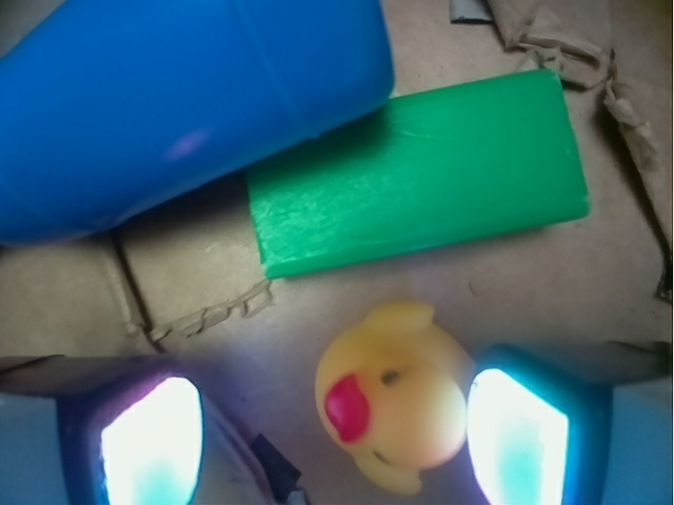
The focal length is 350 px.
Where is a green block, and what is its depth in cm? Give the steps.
Pixel: (476, 160)
Endpoints: (251, 205), (574, 141)
Size in the image = √((574 - 251)² + (205 - 141)²) = 329 px
Physical size ≈ 6.0 cm
Distance from the camera = focal length × physical size / size in the image = 350 × 6.0 / 329 = 6.4 cm
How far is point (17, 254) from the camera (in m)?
0.083
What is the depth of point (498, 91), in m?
0.060
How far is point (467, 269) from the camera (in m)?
0.076
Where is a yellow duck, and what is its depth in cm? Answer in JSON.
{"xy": [394, 376], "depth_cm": 5.4}
